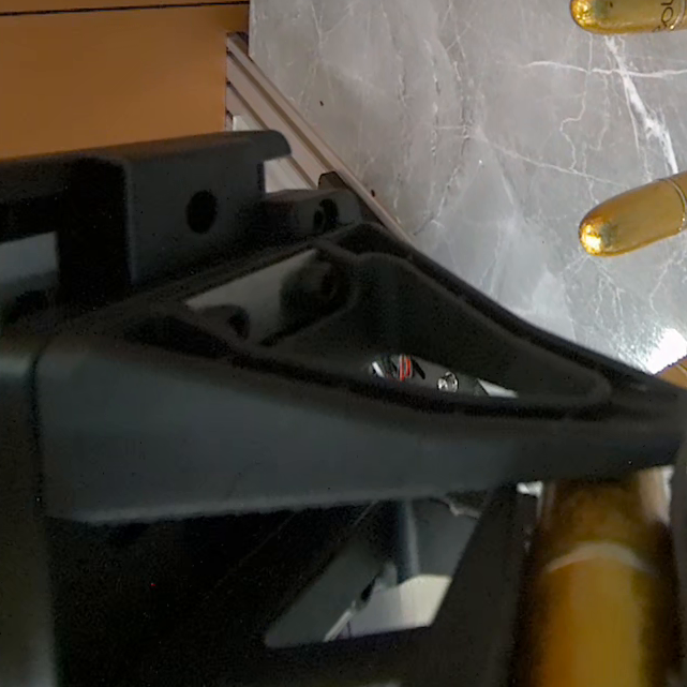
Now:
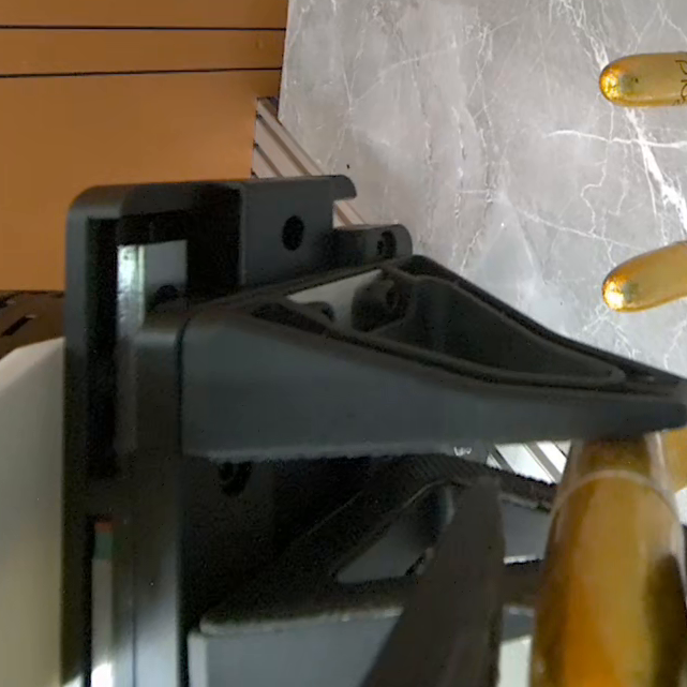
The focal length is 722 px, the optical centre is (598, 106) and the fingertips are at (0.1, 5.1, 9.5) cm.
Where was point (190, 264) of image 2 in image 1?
[61, 262]
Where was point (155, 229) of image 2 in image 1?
[15, 221]
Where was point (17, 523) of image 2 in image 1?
out of view
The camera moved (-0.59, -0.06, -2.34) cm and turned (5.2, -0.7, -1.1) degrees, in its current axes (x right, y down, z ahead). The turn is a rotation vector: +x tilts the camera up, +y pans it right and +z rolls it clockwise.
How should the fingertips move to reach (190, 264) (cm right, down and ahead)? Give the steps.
Match in image 1: (61, 262)
Lens distortion: small
Without the rotation = (61, 262) rotated by (-5.2, 0.7, 1.1) degrees = (59, 320)
Parallax in x = 59 − 190 = -131 px
Pixels from centre = 59 − 598 = -539 px
Depth = (focal length × move right − pixels from centre × move ahead) / parallax = (722 × (-0.59) − (-539) × (-2.34)) / (-131) = (-425.98 − 1261.26) / (-131) = -1687.24 / (-131) = 12.9 cm
Right of the camera ≈ -7.3 cm
Down from the camera ≈ 2.6 cm
Offset = (right, down, depth) − fingertips = (-7.3, 2.6, 12.9) − (0.1, 5.1, 9.5) = (-7.4, -2.5, 3.4) cm
Between the fingers? no
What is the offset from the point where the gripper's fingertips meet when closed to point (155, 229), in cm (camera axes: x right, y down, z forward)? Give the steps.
Match in image 1: (15, 221)
Lens distortion: small
Without the rotation = (15, 221) rotated by (-5.2, 0.7, 1.1) degrees = (16, 277)
Parallax in x = 16 − 155 = -139 px
Pixels from centre = 16 − 598 = -582 px
Depth = (focal length × move right − pixels from centre × move ahead) / parallax = (722 × (-0.59) − (-582) × (-2.34)) / (-139) = (-425.98 − 1361.88) / (-139) = -1787.86 / (-139) = 12.9 cm
Right of the camera = (x − centre x) × depth / focal length = (155 − 598) × 12.9 / 722 = -7.9 cm
Down from the camera = (y − centre y) × depth / focal length = (229 − 106) × 12.9 / 722 = 2.2 cm
Offset = (right, down, depth) − fingertips = (-7.9, 2.2, 12.9) − (0.1, 5.1, 9.5) = (-8.0, -2.9, 3.4) cm
Between the fingers? no
